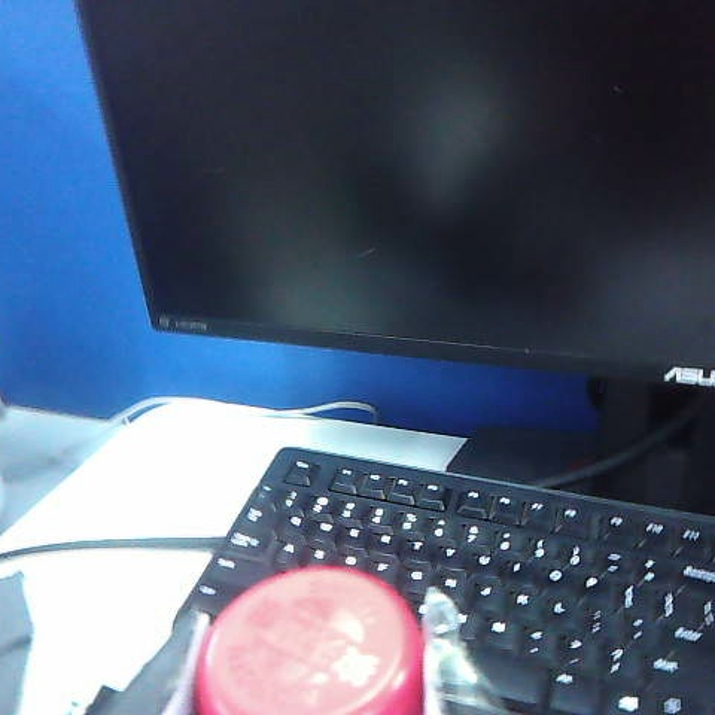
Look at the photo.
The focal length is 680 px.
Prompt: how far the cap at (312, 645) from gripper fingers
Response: 0.006 metres.

